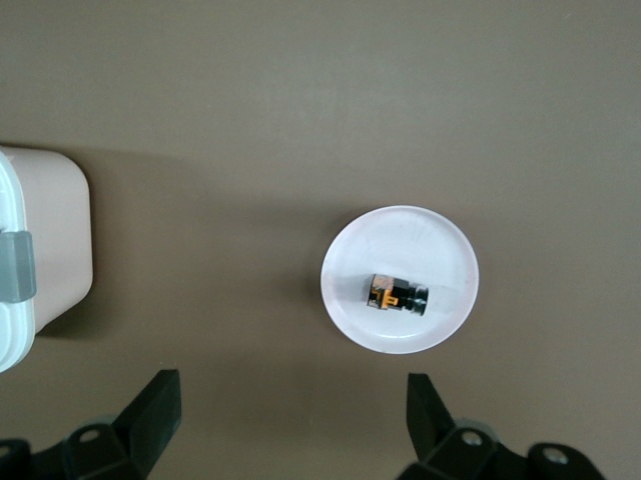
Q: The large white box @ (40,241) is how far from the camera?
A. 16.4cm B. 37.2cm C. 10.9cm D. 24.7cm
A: B
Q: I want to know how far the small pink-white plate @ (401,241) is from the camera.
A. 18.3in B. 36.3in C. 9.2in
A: A
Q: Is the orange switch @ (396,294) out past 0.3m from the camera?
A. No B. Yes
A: B
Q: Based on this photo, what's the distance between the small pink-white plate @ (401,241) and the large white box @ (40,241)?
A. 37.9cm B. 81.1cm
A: A
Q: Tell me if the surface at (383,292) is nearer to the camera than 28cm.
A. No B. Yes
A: A
